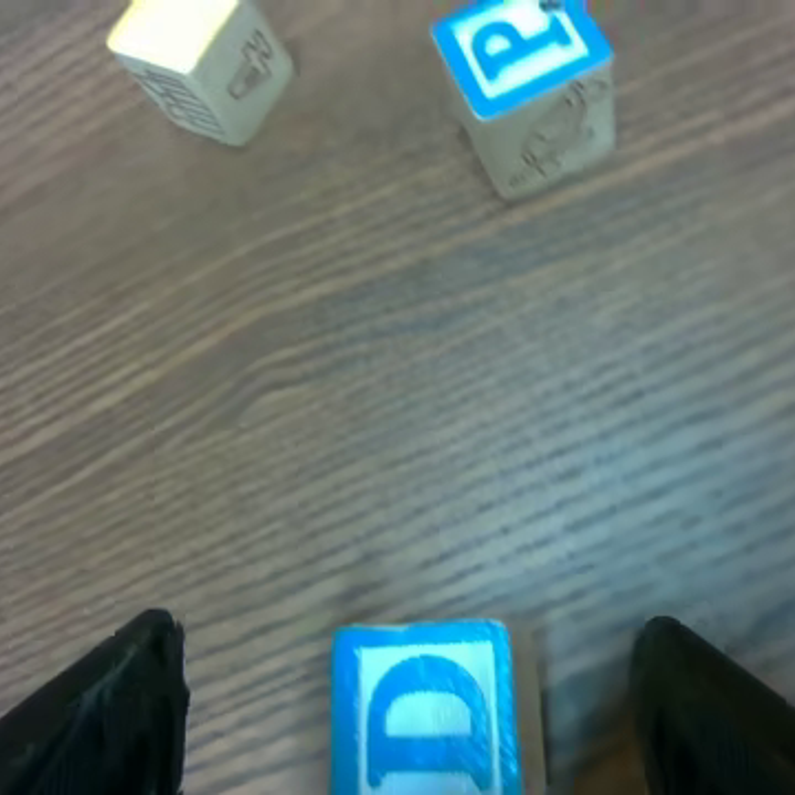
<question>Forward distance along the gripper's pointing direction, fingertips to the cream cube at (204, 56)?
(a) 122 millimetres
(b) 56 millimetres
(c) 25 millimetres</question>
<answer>a</answer>
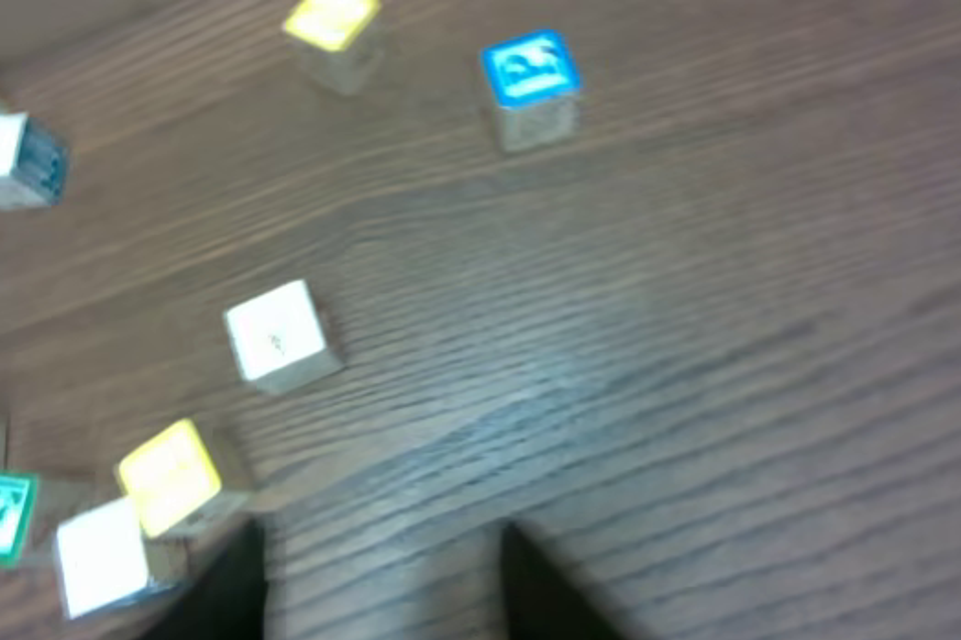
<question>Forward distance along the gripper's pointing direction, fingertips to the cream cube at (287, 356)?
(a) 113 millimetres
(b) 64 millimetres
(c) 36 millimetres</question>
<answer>a</answer>
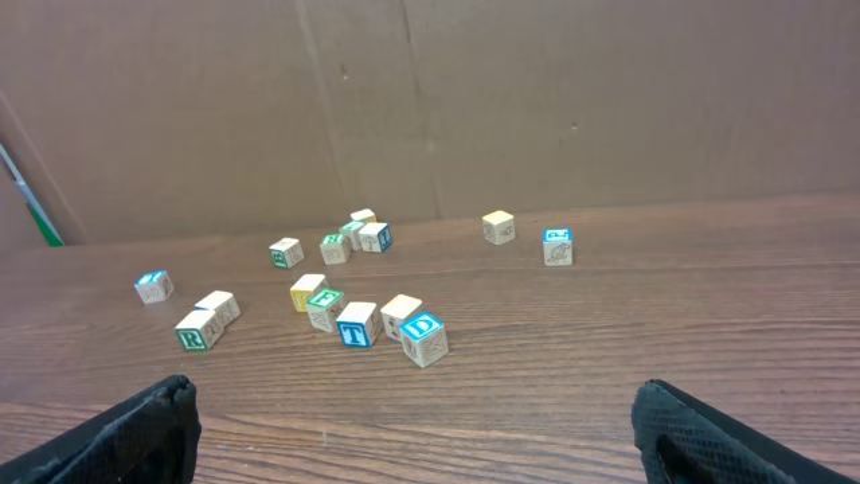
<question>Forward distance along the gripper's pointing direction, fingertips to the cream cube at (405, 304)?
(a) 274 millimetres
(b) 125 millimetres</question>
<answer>a</answer>
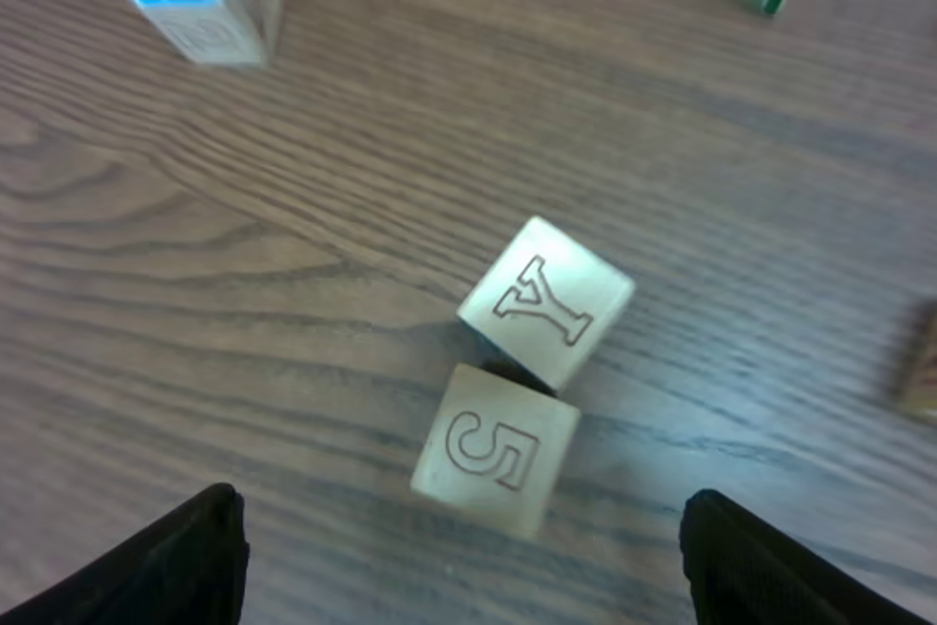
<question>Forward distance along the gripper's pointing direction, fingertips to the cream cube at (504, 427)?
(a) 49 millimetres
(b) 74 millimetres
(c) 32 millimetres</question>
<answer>c</answer>
